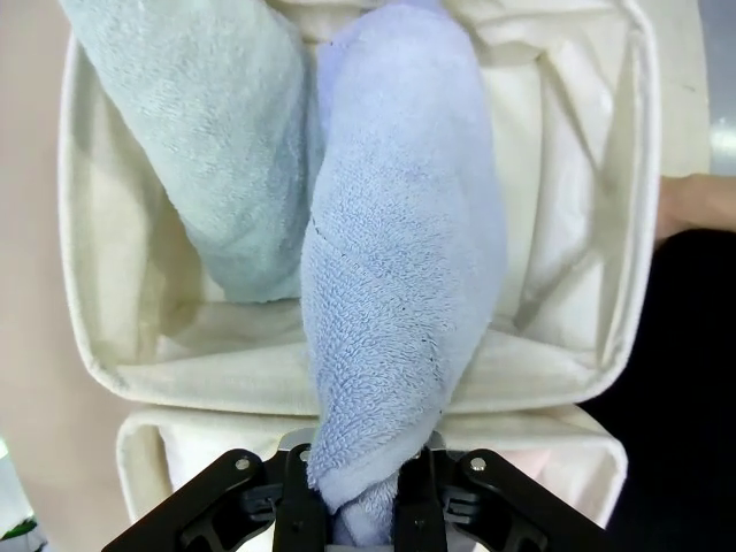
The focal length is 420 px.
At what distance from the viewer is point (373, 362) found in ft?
0.341

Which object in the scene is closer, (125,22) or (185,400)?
(125,22)

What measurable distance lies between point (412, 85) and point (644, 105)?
13.1cm

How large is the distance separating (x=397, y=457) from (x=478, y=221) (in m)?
0.077

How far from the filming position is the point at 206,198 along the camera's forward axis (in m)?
0.182

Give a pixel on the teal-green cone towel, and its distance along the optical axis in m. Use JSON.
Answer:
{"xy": [213, 151], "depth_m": 0.162}

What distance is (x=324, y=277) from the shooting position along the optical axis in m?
0.116

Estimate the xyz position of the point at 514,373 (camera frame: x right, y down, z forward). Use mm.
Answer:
(74, 45, 204)

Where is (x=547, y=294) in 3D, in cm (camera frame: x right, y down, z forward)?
(11.9, 0.7, 26.3)

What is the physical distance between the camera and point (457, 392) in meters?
0.194

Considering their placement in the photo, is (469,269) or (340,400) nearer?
(340,400)

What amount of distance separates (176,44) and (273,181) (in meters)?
0.089

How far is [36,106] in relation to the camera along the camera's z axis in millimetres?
256

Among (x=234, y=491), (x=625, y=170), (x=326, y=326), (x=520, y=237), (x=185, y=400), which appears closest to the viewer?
(x=234, y=491)

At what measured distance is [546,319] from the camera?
24.7 cm

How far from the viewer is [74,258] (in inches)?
6.17

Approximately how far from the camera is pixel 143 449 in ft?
0.648

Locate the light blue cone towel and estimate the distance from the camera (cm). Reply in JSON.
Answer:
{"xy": [397, 265], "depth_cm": 11.4}

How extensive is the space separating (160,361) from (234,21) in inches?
6.55
